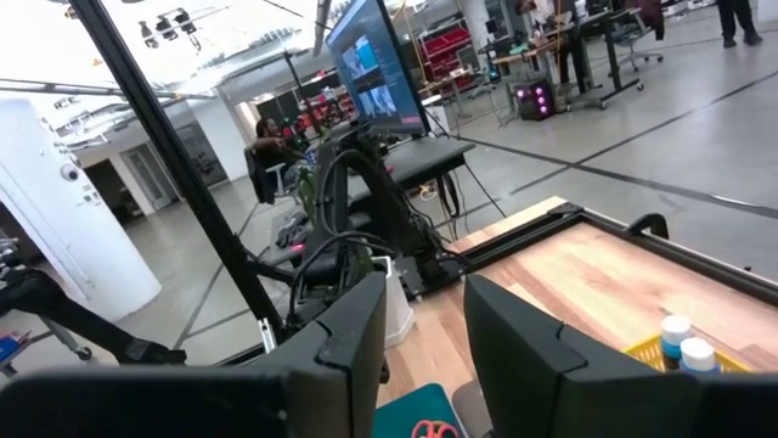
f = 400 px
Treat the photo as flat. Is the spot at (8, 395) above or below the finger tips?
below

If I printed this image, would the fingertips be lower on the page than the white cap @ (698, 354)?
no

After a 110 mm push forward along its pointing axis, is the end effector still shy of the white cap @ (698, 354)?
yes

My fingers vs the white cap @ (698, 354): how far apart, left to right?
right 304 mm

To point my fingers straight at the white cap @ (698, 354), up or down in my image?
down

